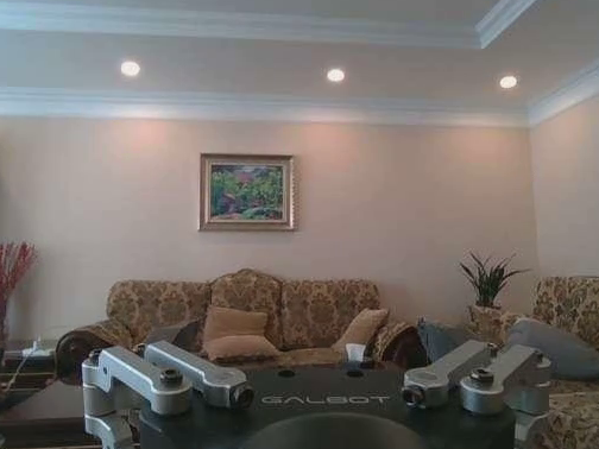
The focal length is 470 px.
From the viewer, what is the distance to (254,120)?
13.057 feet

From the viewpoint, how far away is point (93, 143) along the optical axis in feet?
12.339

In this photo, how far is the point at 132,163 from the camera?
3.786 meters

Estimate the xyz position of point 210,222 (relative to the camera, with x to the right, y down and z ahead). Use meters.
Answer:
(-0.727, -0.015, 3.811)

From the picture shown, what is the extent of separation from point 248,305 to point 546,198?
2.746 m

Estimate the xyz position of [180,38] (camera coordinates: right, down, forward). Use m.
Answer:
(-0.776, -1.209, 2.987)

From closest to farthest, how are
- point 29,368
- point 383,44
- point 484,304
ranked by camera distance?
point 29,368
point 383,44
point 484,304

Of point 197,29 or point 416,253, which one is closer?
point 197,29

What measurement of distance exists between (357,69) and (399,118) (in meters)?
0.835

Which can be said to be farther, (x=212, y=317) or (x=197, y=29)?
(x=212, y=317)

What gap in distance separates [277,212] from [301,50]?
131.7 cm

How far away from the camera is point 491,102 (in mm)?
4238

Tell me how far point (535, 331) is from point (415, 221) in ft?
6.025

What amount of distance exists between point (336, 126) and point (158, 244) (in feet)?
5.958

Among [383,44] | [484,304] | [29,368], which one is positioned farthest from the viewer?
[484,304]

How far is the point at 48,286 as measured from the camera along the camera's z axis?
357.4 cm

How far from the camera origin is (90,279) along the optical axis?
362.7 centimetres

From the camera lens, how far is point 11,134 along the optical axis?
367.5 centimetres

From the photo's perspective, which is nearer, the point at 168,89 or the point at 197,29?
the point at 197,29

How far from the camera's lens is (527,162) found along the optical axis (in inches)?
169.29

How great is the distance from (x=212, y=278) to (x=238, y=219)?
531 mm

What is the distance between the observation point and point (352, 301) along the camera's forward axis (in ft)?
11.699

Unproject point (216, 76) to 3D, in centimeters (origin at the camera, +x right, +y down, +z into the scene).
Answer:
(-64.3, -115.3, 359.7)
